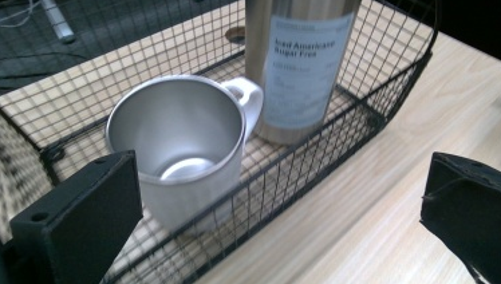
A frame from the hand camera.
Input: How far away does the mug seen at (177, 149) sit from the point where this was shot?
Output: 26.7 centimetres
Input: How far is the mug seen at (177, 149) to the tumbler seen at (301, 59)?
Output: 13.5 centimetres
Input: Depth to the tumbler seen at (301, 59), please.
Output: 21.6 centimetres
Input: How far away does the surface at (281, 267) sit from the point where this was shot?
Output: 23.9 centimetres
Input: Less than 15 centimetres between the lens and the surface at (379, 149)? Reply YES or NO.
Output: NO
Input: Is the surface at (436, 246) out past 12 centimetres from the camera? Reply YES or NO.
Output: YES
